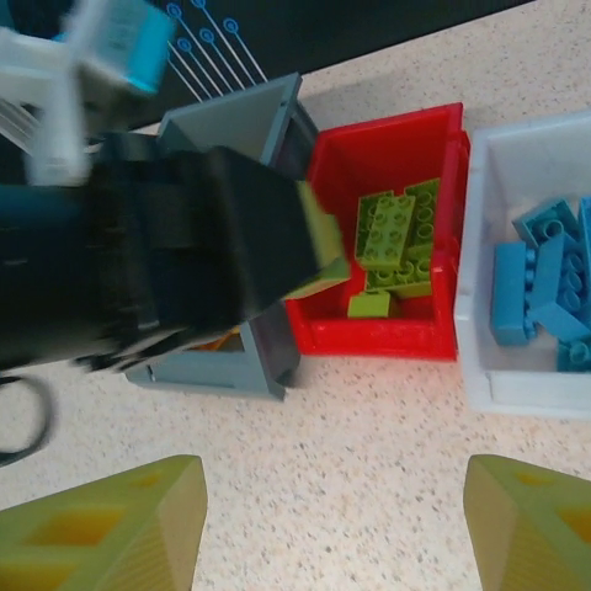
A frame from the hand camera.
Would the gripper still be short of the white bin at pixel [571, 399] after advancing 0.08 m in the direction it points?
Yes.

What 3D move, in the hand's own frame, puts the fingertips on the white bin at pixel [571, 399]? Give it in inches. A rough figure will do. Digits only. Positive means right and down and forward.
(+5, +4, +6)

